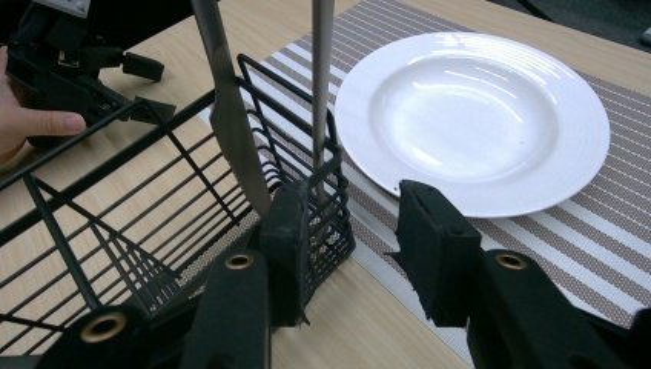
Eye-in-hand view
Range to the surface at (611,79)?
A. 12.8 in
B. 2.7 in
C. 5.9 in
A
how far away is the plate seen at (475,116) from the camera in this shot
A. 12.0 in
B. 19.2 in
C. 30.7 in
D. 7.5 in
A
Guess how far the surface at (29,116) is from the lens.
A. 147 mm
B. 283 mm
B
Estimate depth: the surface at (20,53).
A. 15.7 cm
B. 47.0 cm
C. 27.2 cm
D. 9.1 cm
C
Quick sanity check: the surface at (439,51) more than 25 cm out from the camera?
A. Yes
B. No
A
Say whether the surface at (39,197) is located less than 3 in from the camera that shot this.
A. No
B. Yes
A
